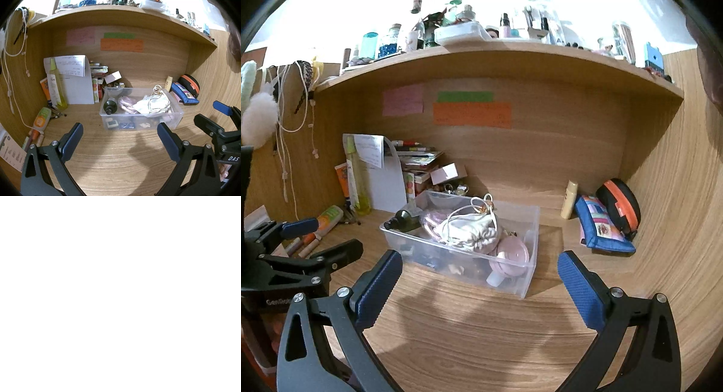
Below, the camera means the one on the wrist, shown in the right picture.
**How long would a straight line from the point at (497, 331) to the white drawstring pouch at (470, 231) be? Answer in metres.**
0.145 meters.

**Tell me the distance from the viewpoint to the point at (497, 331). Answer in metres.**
0.203 meters.

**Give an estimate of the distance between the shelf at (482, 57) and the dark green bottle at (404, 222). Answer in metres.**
0.291 meters.

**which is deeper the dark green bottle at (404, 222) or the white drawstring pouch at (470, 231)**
The dark green bottle.

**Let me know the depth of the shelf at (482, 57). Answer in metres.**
0.221 meters.

